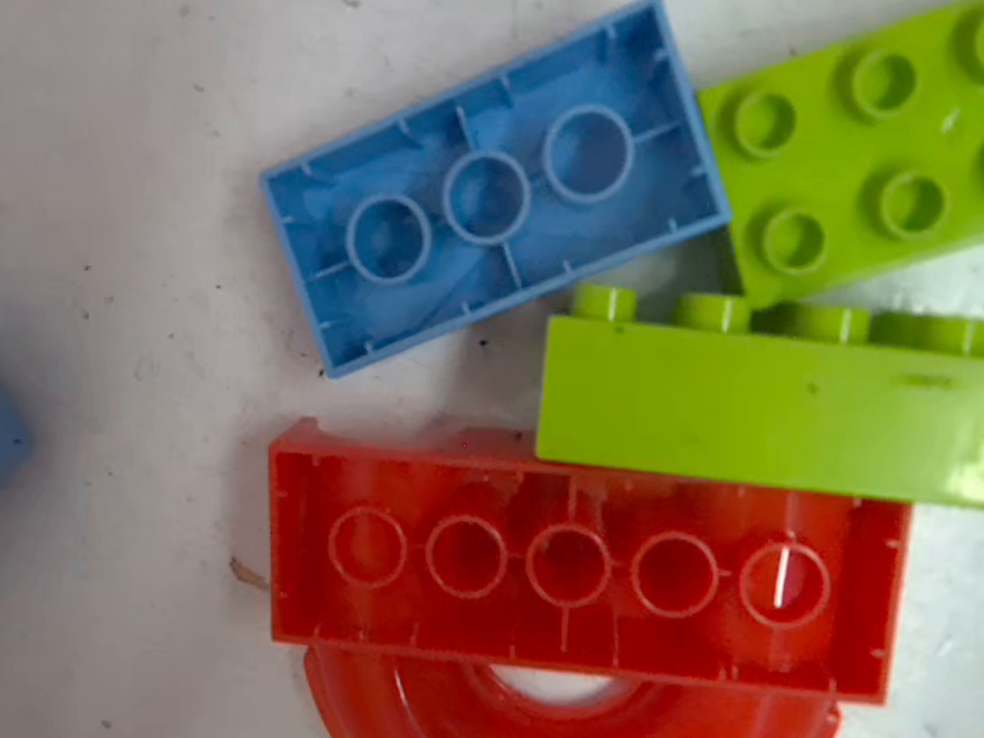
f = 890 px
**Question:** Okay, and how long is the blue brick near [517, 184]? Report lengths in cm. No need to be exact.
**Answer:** 6 cm, roughly.

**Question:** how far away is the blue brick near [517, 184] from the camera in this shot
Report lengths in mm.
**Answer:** Maybe 133 mm.

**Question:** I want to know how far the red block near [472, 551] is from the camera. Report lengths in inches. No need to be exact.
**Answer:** It's about 6 in away.

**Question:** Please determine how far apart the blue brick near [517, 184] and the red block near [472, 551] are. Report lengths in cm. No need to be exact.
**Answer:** Somewhere around 5 cm.

